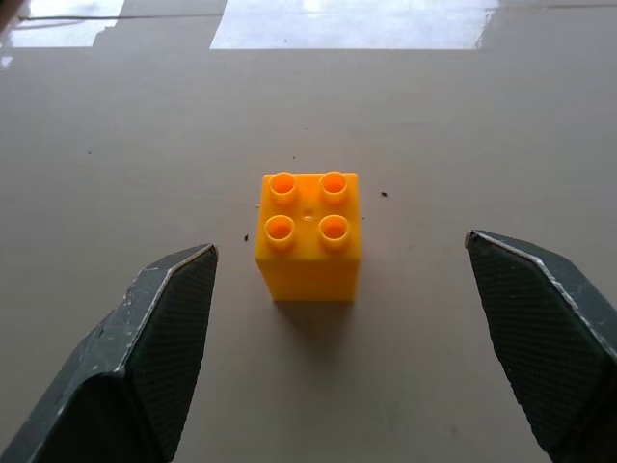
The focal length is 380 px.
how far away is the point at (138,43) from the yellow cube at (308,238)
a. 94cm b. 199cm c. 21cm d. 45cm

c.

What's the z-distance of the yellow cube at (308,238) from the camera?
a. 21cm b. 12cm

b.

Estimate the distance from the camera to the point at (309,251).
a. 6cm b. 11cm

b.

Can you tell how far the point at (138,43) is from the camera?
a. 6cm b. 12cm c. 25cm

c.

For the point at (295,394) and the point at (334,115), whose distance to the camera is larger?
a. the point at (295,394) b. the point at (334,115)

b.

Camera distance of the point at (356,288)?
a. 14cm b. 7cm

a.

